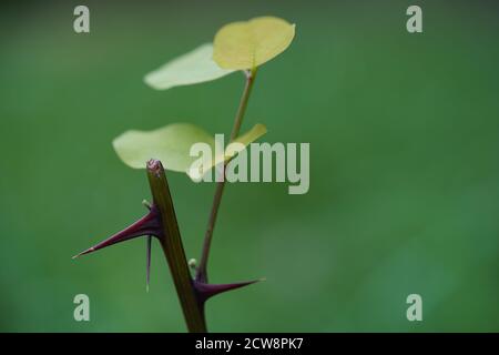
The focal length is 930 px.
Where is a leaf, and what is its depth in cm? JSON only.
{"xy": [176, 146], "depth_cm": 17.2}
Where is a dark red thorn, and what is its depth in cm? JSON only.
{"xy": [132, 231], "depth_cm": 16.2}
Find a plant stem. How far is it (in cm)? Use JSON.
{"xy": [221, 185], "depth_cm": 17.0}
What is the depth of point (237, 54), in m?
0.17
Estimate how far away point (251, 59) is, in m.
0.17
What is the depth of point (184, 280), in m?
0.17
